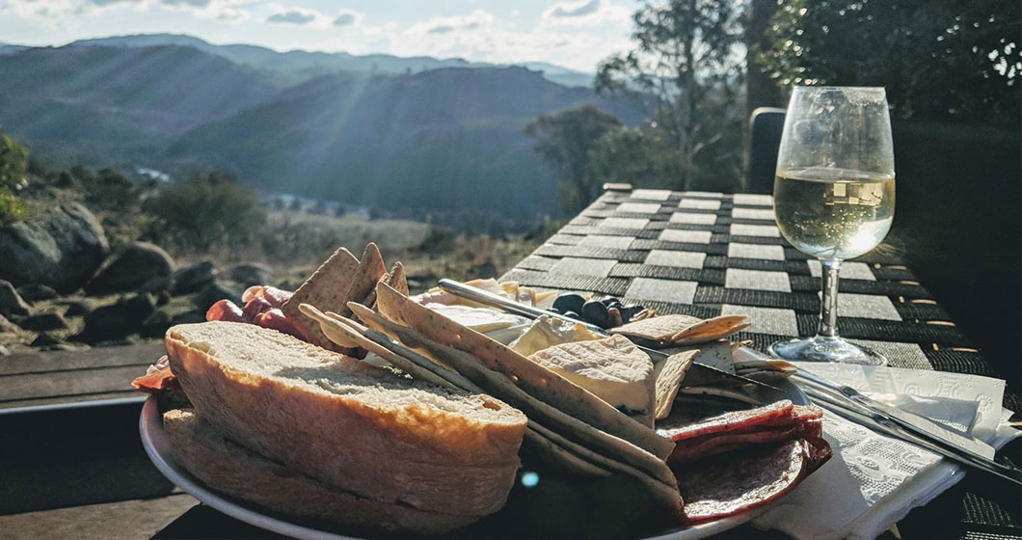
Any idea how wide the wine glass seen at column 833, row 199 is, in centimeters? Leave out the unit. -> 7.2
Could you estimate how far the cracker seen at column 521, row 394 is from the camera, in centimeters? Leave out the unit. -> 42.8
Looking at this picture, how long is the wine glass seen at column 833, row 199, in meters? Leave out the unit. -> 0.166
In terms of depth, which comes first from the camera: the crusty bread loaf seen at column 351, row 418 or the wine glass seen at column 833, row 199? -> crusty bread loaf
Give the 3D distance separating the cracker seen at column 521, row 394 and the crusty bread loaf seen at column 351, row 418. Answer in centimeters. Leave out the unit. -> 6.9
